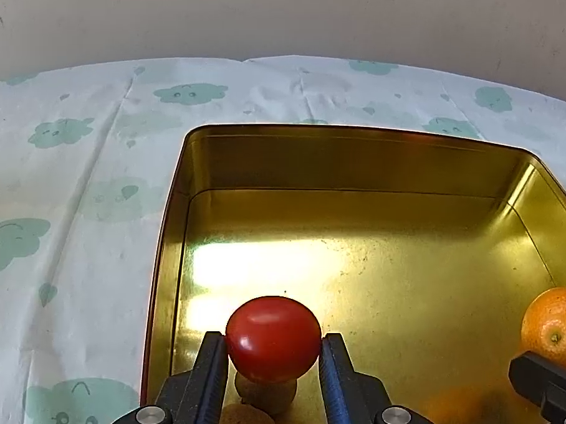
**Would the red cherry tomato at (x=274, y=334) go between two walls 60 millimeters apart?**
Yes

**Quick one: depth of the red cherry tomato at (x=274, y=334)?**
Approx. 11.1 centimeters

